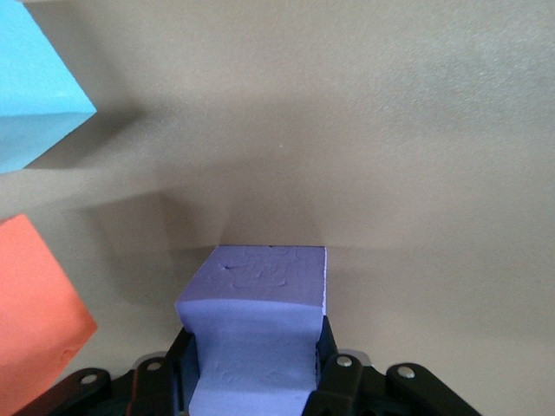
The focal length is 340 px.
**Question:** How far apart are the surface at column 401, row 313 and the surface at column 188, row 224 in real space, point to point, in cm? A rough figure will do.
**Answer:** 13 centimetres

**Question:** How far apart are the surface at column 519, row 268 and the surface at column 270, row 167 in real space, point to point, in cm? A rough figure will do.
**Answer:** 14 centimetres

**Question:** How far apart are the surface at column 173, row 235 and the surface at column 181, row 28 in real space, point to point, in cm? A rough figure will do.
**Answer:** 11 centimetres

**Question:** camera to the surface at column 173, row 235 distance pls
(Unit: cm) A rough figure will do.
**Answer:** 19 centimetres

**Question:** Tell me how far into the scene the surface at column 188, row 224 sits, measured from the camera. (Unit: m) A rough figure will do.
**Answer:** 0.18 metres

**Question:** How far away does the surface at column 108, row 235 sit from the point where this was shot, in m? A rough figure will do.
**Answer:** 0.19 metres

